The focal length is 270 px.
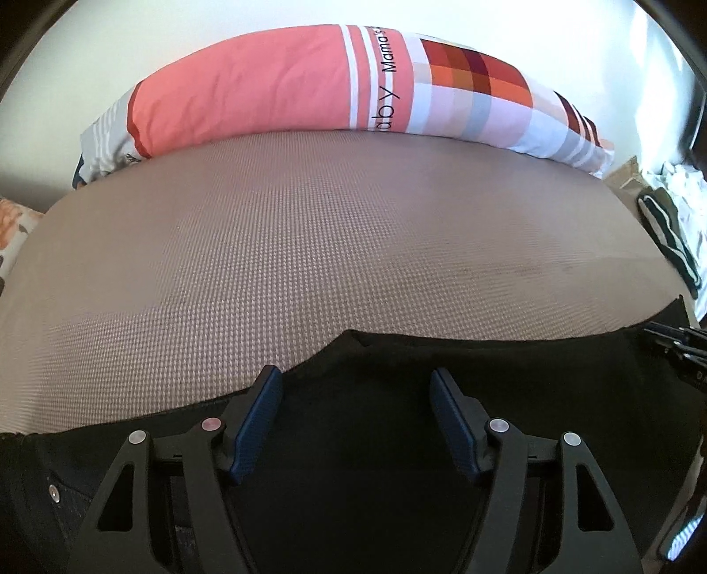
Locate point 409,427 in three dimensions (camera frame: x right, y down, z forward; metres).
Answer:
(0.024, 0.056, 0.108)

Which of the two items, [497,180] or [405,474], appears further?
[497,180]

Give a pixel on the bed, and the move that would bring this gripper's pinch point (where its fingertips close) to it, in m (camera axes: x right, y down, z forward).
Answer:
[309,247], offset (-0.029, -0.068, 0.044)

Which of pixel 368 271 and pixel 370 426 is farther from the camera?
pixel 368 271

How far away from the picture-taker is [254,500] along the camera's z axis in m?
0.086

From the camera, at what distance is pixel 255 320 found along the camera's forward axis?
141 millimetres

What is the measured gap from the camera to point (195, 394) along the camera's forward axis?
11.3cm

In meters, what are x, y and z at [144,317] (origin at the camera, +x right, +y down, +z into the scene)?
(-0.132, 0.012, 0.134)

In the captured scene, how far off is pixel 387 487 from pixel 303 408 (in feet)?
0.166

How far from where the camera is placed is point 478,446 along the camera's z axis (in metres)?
0.065

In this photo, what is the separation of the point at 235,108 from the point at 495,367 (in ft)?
1.179

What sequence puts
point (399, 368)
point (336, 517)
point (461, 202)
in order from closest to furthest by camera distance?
point (336, 517) → point (399, 368) → point (461, 202)

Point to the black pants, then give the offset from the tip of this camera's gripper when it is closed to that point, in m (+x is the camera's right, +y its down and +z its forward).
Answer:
(397,442), offset (0.019, 0.027, -0.026)

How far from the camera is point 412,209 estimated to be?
0.208 m

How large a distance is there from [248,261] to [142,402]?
0.359ft

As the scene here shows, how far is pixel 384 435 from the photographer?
0.346ft

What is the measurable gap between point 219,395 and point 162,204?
0.650 ft

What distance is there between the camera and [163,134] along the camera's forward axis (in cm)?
23.8

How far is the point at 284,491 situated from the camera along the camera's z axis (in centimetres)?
9.0
